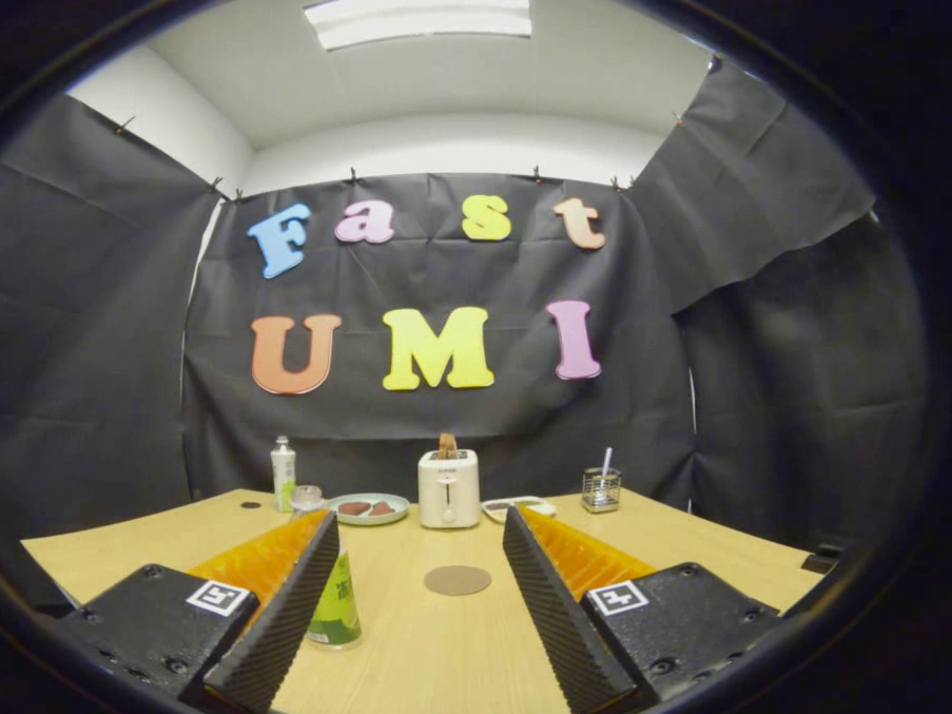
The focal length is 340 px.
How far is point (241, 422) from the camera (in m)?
0.948
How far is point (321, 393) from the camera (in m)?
1.009
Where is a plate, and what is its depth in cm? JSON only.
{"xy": [369, 509], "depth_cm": 73.1}
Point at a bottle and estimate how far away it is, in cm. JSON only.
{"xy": [337, 603], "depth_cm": 22.0}
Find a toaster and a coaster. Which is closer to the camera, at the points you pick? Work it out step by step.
Toaster: at (447, 488), depth ≈ 63.1 cm
Coaster: at (458, 580), depth ≈ 39.5 cm
Depths: 39.5 < 63.1
Closer to the camera: coaster
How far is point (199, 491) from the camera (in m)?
0.877
